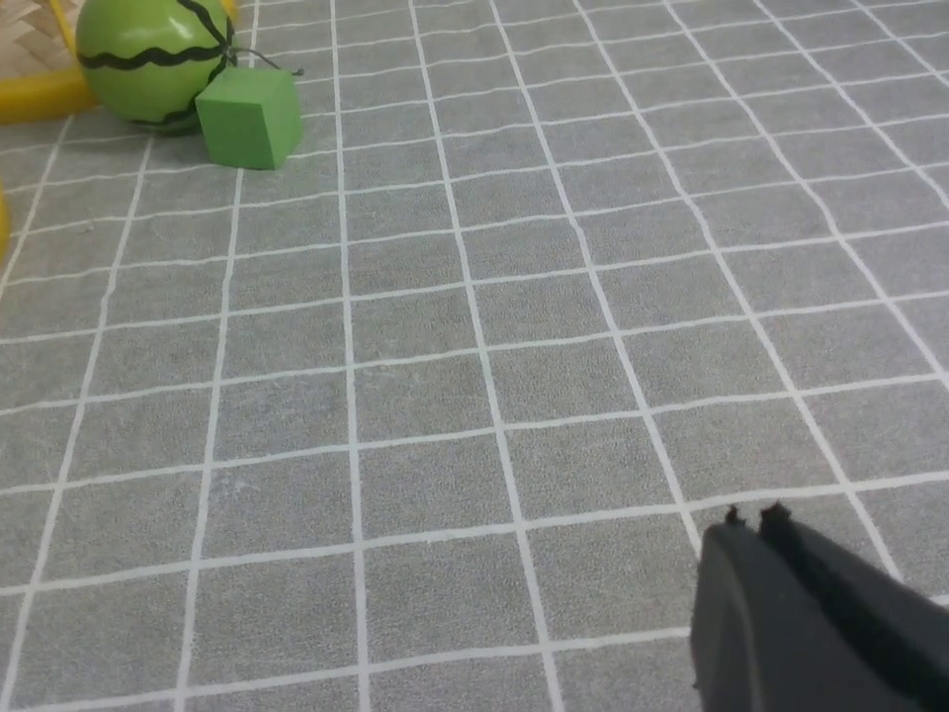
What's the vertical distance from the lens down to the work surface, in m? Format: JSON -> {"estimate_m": 0.219}
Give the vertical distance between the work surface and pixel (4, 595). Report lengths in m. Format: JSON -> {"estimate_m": 0.000}
